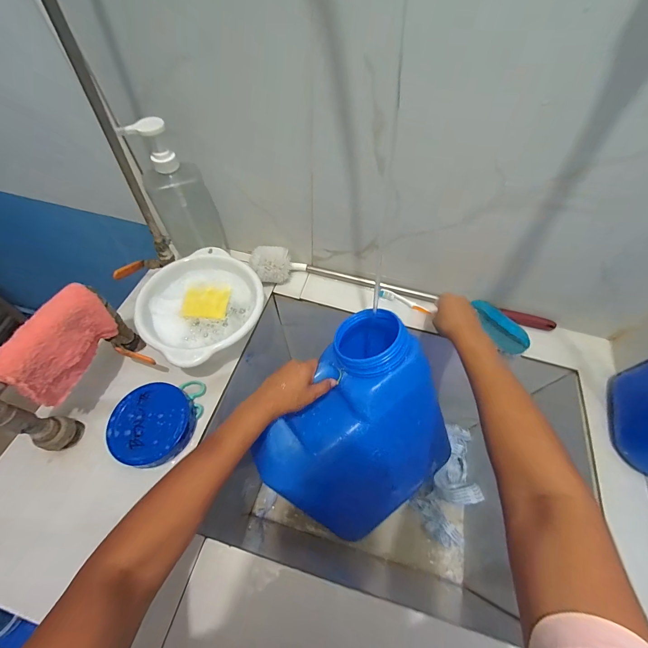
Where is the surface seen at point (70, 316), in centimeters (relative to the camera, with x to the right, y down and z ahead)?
(-33.0, -0.9, 40.3)

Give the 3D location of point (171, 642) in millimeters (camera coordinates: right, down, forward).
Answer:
(-174, 363, 352)

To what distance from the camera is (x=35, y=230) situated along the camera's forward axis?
44.53 inches

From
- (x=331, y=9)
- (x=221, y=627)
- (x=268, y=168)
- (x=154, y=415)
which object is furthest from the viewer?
(x=268, y=168)

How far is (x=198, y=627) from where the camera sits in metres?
0.36

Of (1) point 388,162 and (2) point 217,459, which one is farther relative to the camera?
(1) point 388,162

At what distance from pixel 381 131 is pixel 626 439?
0.57 meters

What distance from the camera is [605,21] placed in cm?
28.0

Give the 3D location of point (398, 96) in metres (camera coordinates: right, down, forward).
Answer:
(0.092, -0.281, 0.381)

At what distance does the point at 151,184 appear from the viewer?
0.47m

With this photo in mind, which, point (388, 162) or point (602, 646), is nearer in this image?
point (602, 646)

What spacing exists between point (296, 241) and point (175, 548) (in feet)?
1.62

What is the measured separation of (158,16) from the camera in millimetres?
402

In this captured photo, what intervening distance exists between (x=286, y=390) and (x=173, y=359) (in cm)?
17.7

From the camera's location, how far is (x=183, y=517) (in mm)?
309

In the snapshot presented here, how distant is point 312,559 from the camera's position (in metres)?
0.71

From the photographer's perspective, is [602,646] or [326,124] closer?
[602,646]

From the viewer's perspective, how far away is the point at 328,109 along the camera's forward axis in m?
0.40

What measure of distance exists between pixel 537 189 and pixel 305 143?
320 mm

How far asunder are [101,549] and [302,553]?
1.865ft

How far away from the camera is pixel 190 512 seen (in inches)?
12.39

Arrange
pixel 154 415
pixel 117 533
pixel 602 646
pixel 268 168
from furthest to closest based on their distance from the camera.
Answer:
pixel 268 168, pixel 154 415, pixel 117 533, pixel 602 646

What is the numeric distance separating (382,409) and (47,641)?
1.293ft
